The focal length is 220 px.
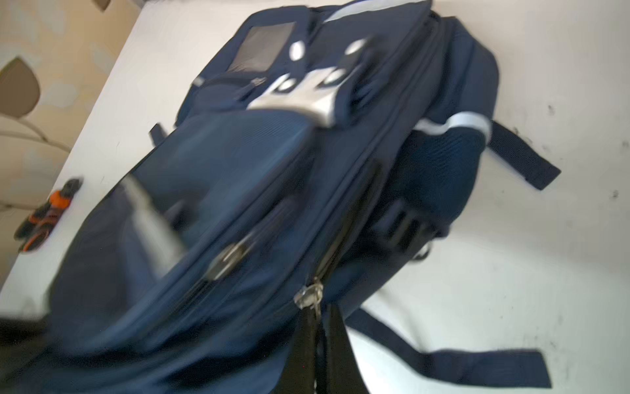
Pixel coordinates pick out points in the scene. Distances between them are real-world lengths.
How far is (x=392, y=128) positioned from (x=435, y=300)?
0.535 feet

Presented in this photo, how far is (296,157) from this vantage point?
0.124 metres

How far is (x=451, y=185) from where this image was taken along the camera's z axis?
186 mm

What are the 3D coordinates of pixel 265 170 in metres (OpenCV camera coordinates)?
(-0.028, -0.012, 0.119)

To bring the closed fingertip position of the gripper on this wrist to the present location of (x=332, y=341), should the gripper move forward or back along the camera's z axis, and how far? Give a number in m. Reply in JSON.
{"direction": "back", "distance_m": 0.022}

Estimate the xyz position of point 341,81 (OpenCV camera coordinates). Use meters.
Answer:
(0.018, -0.077, 0.162)

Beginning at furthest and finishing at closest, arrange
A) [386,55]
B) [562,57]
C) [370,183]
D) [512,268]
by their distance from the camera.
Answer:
[562,57], [512,268], [386,55], [370,183]

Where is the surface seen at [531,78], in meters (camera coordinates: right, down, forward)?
(0.234, -0.118, 0.242)

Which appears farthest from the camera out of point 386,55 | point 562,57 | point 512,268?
point 562,57

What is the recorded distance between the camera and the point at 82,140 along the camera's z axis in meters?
0.487

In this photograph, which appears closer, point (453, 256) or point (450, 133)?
point (450, 133)

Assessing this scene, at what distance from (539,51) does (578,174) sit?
137 mm

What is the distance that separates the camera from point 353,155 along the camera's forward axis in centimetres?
14.1

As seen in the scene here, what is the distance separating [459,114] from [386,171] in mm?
97

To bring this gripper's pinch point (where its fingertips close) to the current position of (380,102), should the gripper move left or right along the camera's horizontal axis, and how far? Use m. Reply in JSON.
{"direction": "right", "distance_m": 0.046}

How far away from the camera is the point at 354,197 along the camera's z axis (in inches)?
5.45

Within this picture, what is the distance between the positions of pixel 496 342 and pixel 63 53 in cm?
87.6

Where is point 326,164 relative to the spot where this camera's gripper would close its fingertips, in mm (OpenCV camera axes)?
(5, -68, 42)

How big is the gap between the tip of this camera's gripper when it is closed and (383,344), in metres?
0.156

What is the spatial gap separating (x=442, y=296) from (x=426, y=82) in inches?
7.30

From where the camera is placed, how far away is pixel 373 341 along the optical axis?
216 millimetres

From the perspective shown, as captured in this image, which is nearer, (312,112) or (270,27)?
(312,112)

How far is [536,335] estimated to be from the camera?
0.188 metres

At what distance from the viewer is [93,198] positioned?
422 mm

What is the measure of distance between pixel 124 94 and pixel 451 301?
0.686 metres

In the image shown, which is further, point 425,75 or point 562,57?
point 562,57

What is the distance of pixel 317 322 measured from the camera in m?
0.083
